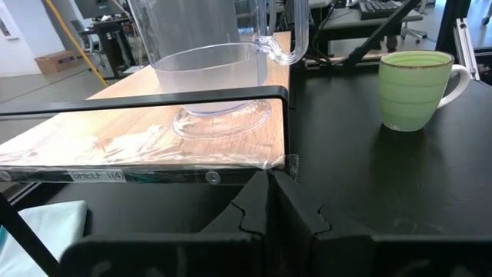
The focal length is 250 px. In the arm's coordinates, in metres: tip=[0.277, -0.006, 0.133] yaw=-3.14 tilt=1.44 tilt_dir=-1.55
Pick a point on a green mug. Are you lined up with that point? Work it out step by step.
Green mug: pixel (416, 71)
Spot straight below the gripper: (270, 184)
Error right in the picture ≈ 0.205 m
Error up in the picture ≈ 0.238 m
Picture right, in the arm's axes = (cos(yaw), sin(yaw)) = (cos(-3.14), sin(-3.14)) = (-1.000, -0.002)
Picture up, in the arm's axes = (-sin(yaw), cos(yaw)) = (0.002, -1.000)
Move = error right × picture right + error up × picture up = 0.205 × (-1.000, -0.002) + 0.238 × (0.002, -1.000) = (-0.205, -0.238) m
Goal = tip + move = (0.277, -0.006) + (-0.205, -0.238) = (0.072, -0.244) m
Distance to move = √((-0.205)² + (-0.238)²) = 0.314 m
Lined up (within 0.02 m)? 0.314 ≥ 0.02, so no
